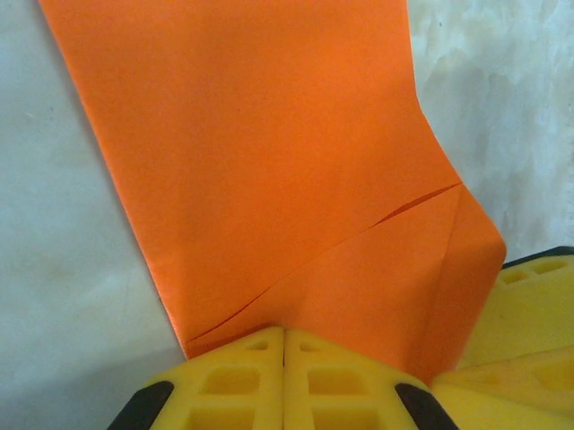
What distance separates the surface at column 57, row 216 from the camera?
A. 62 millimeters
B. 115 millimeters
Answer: A
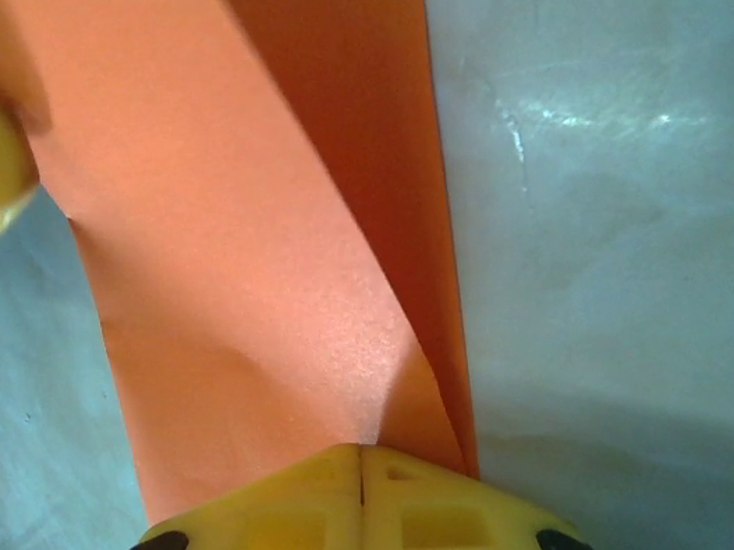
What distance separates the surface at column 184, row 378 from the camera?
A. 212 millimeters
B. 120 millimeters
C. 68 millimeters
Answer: B
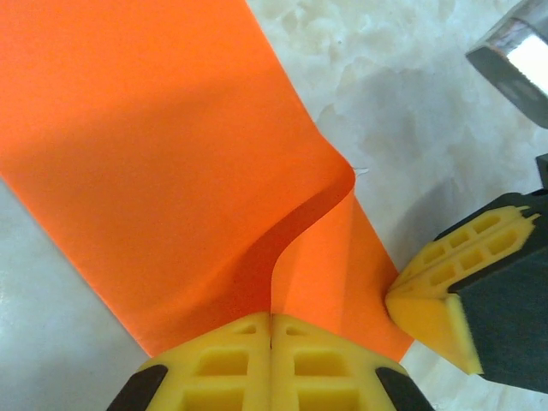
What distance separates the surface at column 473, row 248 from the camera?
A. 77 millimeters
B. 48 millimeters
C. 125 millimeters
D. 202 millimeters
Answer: C
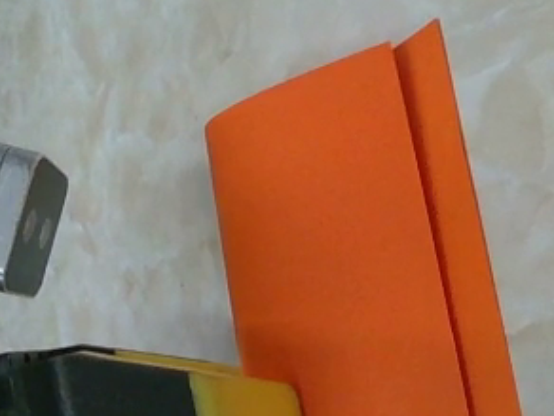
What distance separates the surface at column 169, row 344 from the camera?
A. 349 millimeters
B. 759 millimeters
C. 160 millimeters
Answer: A
